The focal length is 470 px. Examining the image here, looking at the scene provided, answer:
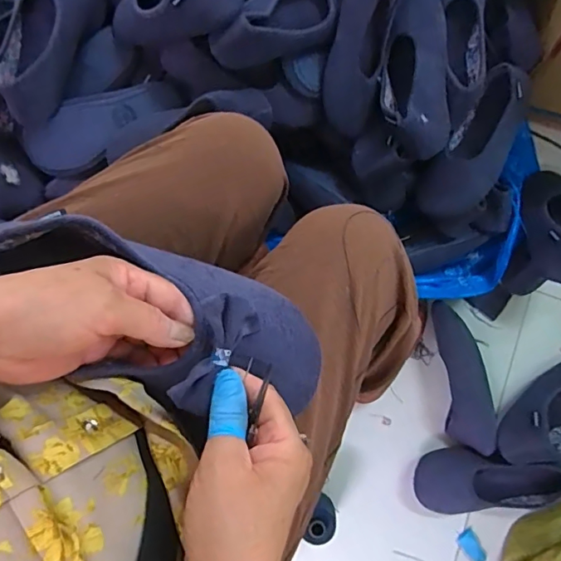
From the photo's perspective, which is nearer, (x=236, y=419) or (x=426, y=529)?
(x=236, y=419)

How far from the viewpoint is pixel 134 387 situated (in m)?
0.31

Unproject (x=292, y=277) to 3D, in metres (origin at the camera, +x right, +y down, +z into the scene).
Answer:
(0.009, -0.002, 0.368)

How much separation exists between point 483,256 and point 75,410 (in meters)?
0.74

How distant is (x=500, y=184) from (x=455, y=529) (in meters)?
0.57

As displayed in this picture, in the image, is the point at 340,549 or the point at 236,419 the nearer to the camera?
the point at 236,419

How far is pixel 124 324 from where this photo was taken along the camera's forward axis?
26.3 centimetres

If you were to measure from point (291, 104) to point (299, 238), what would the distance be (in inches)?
15.56

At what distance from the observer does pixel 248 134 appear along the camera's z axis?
0.40 m

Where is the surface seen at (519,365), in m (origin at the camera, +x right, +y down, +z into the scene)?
(0.425, 0.152, 0.841)

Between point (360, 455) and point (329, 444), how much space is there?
47.7 cm

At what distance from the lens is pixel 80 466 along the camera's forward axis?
272 mm

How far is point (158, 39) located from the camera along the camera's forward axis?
0.67 metres

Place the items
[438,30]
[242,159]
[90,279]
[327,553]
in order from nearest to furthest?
[90,279] < [242,159] < [438,30] < [327,553]

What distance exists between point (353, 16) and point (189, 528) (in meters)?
0.65

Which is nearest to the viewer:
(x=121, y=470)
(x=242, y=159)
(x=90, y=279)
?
(x=90, y=279)

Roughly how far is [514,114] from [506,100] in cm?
2.4

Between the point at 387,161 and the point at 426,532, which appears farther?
the point at 426,532

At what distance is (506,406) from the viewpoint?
0.82 meters

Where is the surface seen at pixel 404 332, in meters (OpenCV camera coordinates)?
(0.113, 0.047, 0.429)

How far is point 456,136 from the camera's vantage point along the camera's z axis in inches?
30.09

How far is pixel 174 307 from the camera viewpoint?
11.86 inches

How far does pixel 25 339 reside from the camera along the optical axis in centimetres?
23.8
